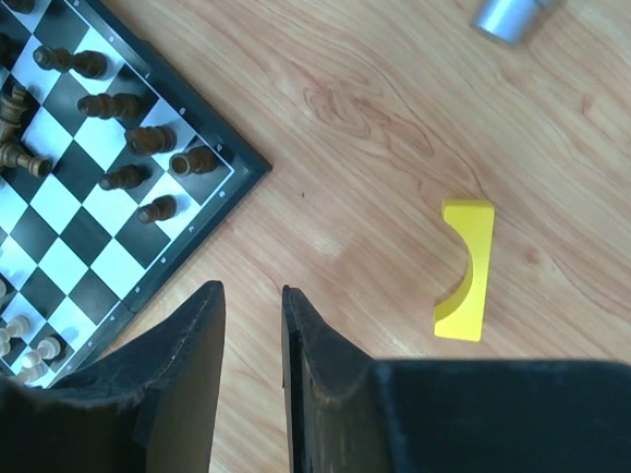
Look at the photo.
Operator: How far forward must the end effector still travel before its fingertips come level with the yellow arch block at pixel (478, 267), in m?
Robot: 0.065 m ahead.
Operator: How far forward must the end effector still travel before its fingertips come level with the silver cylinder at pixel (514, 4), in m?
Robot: 0.140 m ahead.
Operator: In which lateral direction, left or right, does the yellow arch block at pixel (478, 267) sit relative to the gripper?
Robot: Right!
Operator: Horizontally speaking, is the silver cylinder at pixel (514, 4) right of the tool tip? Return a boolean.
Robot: True
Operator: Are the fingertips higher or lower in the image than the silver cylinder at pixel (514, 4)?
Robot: The fingertips are lower in the image.
